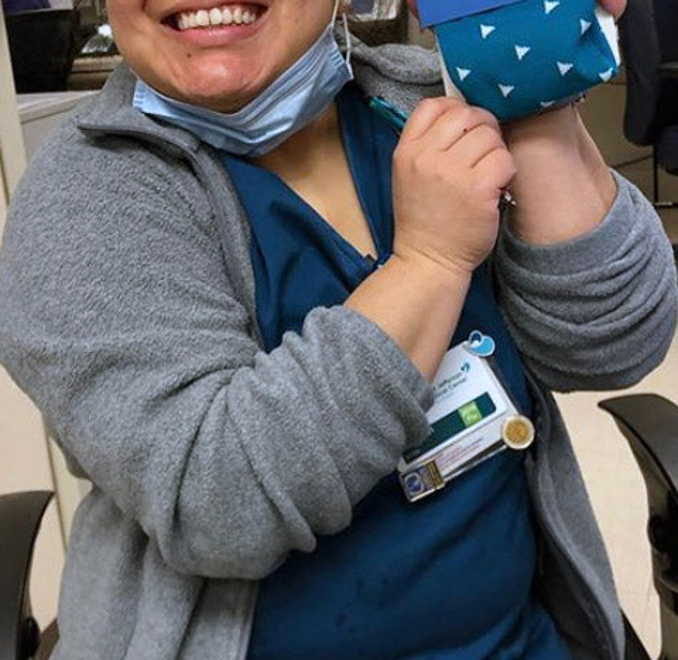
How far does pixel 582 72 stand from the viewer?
932 mm

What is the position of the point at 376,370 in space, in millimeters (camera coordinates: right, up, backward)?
(27, -30, -877)

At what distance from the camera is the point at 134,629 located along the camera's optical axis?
0.99 m

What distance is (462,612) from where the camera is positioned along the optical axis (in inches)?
40.1

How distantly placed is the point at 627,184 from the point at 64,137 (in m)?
0.51

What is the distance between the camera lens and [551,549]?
112cm

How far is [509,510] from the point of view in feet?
3.51

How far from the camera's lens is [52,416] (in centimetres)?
92

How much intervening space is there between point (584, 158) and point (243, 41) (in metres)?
0.31

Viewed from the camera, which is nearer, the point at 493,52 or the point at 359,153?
the point at 493,52

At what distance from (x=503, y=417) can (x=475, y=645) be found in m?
0.20

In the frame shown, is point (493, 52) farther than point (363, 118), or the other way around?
point (363, 118)

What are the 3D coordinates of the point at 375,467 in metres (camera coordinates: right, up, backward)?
(0.03, -0.10, -0.89)

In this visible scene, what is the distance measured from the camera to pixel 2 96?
1.83 metres

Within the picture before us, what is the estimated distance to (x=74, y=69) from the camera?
2261 mm

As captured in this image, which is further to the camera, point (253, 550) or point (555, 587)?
point (555, 587)

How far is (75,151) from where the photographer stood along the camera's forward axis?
98 cm

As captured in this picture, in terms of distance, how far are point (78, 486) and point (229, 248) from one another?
3.95 feet

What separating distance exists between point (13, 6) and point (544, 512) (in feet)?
4.19

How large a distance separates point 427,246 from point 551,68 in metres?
0.17

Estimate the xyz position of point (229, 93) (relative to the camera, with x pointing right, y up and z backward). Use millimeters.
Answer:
(-92, 198, -1000)
